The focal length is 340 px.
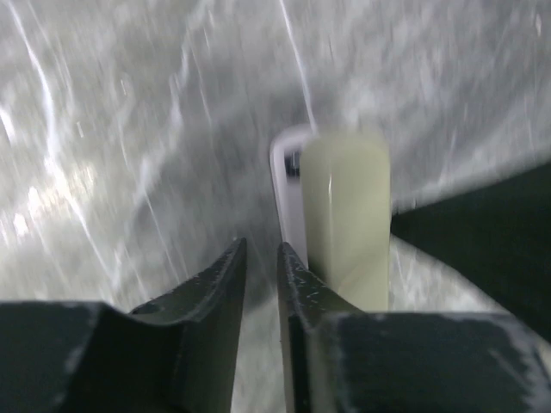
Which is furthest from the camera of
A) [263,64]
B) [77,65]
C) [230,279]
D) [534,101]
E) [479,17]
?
[534,101]

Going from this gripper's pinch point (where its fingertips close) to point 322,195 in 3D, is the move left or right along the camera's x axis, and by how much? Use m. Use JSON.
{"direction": "right", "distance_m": 0.021}

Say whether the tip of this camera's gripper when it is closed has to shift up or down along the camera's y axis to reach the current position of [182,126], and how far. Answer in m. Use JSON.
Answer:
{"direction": "up", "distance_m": 0.051}

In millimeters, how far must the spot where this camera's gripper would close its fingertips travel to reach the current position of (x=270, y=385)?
76

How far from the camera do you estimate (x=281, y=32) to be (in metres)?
0.145

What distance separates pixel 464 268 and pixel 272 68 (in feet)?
0.364

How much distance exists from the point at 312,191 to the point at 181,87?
2.73 inches

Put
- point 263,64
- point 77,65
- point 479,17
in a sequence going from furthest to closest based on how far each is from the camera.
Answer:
1. point 479,17
2. point 263,64
3. point 77,65

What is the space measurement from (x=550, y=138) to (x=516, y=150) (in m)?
0.030

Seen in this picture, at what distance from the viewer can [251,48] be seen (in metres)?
0.142

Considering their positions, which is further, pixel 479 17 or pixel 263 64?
pixel 479 17

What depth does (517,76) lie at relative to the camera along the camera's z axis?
7.65 inches

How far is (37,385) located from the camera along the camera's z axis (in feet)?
0.096

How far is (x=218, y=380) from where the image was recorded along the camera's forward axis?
7.4cm

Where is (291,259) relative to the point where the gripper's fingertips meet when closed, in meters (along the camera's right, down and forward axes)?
(0.012, 0.000, -0.031)

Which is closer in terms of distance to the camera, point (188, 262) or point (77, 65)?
point (77, 65)

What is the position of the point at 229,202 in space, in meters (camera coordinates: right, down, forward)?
(-0.020, -0.003, 0.149)

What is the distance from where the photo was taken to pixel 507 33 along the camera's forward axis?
18.7cm

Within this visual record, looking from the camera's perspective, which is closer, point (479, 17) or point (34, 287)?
point (34, 287)

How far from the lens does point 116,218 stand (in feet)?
0.440

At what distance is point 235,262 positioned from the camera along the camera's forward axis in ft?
0.376

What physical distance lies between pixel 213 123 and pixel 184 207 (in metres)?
0.037

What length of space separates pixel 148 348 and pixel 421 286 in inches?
7.29

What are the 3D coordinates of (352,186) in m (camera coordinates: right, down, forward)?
(0.025, -0.007, 0.109)

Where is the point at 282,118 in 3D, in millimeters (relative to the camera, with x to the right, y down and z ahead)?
(4, -40, 151)

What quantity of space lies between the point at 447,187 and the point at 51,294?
199 mm

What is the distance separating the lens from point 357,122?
16.4 centimetres
